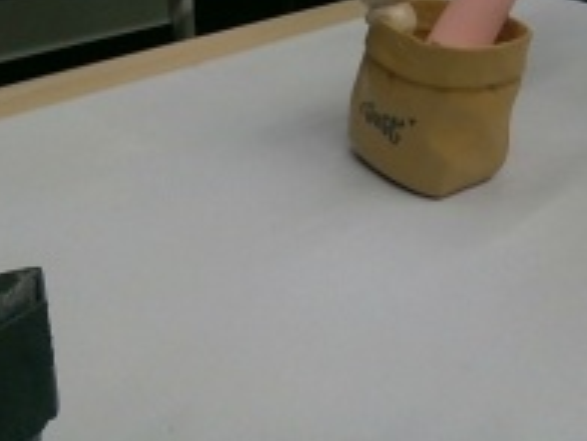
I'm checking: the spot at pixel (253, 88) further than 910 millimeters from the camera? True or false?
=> False.
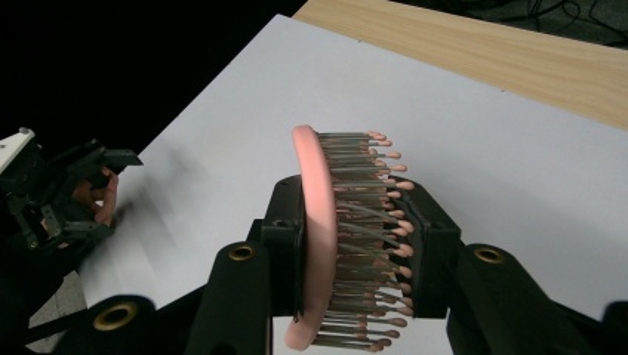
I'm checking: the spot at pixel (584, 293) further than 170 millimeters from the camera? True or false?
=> True.
